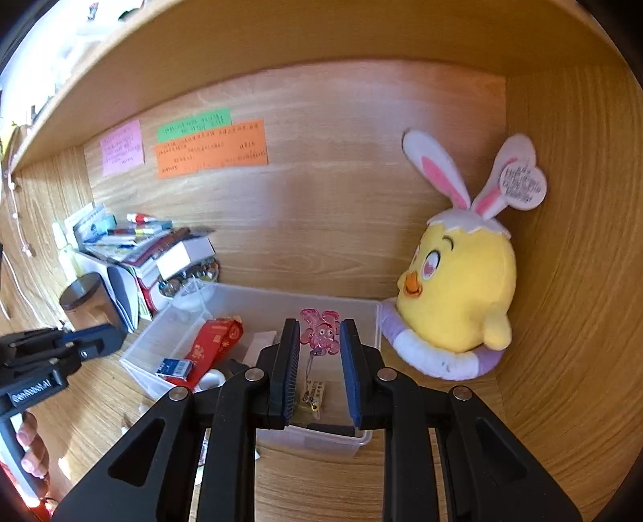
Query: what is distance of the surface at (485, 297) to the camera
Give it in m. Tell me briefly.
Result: The camera is 0.178 m from the surface at (485, 297).
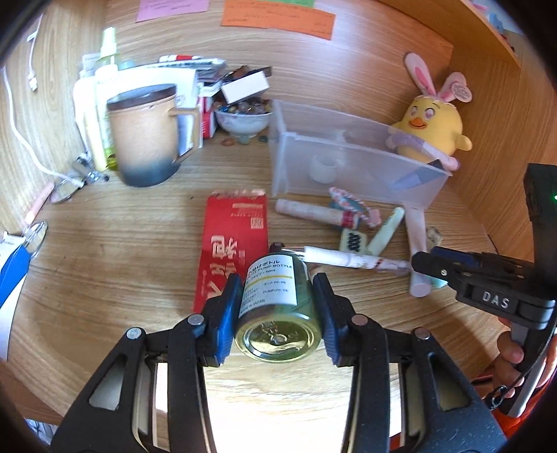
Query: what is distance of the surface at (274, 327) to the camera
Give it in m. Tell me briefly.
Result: The camera is 0.085 m from the surface at (274, 327).
